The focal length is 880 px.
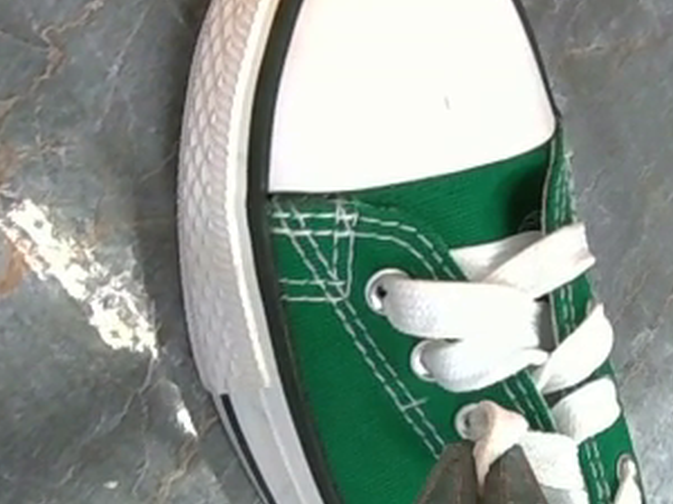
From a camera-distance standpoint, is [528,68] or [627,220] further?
[627,220]

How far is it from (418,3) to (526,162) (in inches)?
1.47

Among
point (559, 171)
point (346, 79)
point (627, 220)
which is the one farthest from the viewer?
point (627, 220)

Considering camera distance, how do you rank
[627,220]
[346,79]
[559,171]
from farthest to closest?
1. [627,220]
2. [559,171]
3. [346,79]

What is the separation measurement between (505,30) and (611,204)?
10.1 centimetres

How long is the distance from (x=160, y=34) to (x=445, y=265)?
0.238ft

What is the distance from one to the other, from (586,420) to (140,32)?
4.58 inches

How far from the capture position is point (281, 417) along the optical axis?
168 mm

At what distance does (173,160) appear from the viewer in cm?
18.8

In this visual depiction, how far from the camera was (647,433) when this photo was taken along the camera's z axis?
0.900 feet

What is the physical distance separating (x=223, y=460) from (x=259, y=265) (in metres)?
0.053

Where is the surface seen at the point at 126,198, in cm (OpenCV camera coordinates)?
(-4.0, -1.0, 18.2)

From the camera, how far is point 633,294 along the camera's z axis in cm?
27.1

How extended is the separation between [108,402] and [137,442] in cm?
1.0

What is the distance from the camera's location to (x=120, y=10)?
183 millimetres

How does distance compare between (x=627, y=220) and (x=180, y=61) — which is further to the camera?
(x=627, y=220)

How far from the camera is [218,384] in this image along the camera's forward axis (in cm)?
17.5

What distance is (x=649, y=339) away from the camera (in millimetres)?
275

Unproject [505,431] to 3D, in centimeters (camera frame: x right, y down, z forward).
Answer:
(3.3, 3.5, 16.6)

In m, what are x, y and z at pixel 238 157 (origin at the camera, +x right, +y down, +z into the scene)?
(-0.016, -0.016, 0.160)

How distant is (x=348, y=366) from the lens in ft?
0.551

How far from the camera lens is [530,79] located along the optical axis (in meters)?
0.184

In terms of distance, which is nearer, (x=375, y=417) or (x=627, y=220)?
(x=375, y=417)
